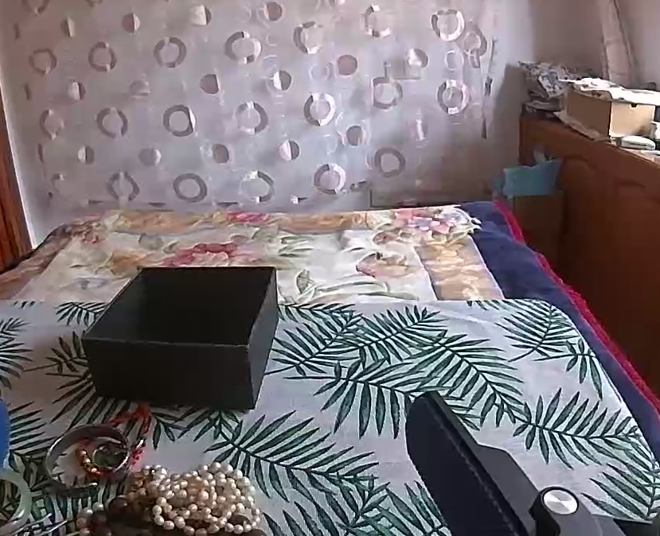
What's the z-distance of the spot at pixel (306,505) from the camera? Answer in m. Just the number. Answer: 0.3
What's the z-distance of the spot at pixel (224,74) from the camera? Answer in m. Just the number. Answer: 2.0
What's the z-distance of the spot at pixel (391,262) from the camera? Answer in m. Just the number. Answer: 1.2
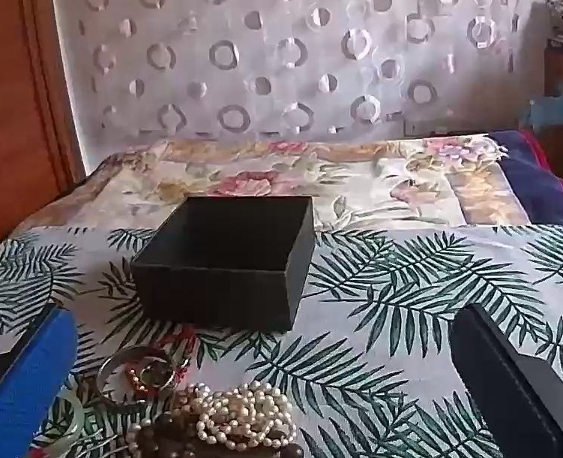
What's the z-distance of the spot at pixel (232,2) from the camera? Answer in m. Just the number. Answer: 2.0
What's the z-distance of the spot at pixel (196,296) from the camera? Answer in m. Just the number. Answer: 0.4
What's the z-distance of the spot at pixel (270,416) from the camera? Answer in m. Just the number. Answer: 0.3
